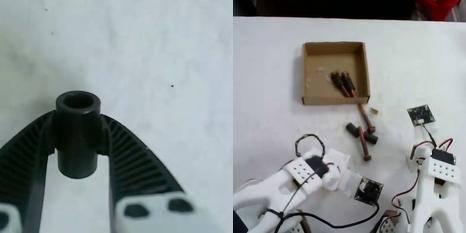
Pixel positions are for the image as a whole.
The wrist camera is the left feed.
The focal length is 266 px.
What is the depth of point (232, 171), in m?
0.168
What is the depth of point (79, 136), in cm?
12.0
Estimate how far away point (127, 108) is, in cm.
15.0
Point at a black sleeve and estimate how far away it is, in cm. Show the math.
Pixel: (77, 132)
Edges: (74, 90), (82, 178)
Size in the image = sqrt((82 - 74)^2 + (178 - 90)^2) = 88 px
True size: about 4.2 cm
Distance = focal length * true size / size in the image = 266 * 4.2 / 88 = 12.7 cm
